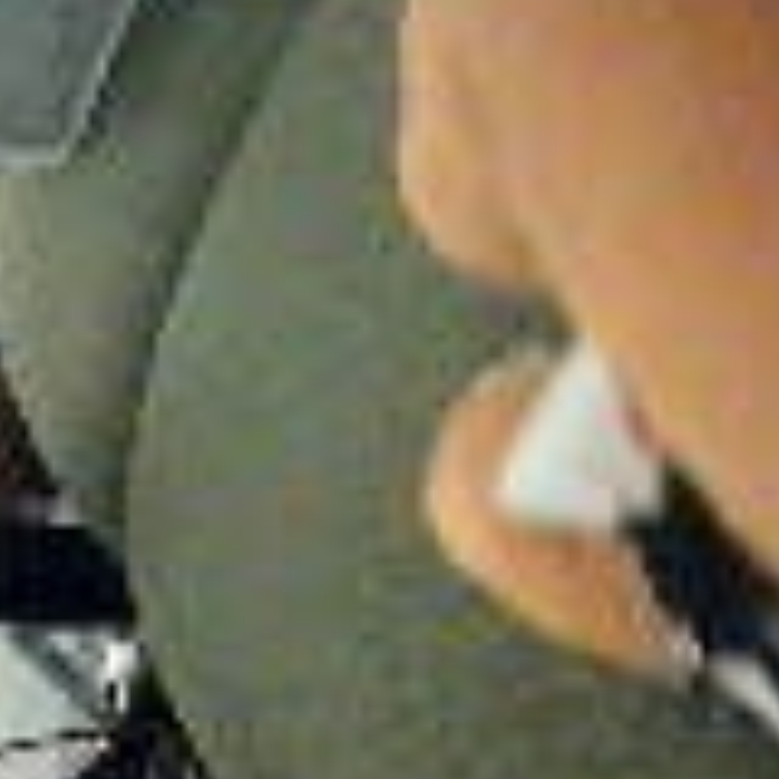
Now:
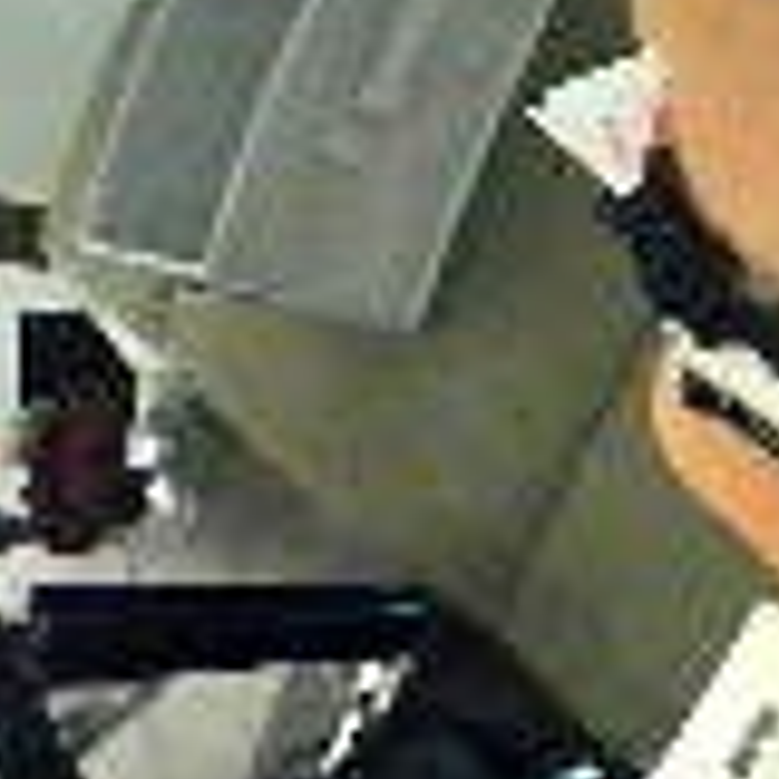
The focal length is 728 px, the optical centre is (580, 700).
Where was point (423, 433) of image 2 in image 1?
[64, 281]
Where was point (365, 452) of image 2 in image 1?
[29, 329]
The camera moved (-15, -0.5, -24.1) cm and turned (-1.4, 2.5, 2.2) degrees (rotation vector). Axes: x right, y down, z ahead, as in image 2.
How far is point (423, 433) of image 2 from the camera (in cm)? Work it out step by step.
Same point in image 1: (64, 281)
Lens distortion: too large to triangulate
Depth by eye ≈ 49.1 cm
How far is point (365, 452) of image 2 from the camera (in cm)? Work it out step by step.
Same point in image 1: (29, 329)
Lens distortion: too large to triangulate
Depth by eye ≈ 52.4 cm
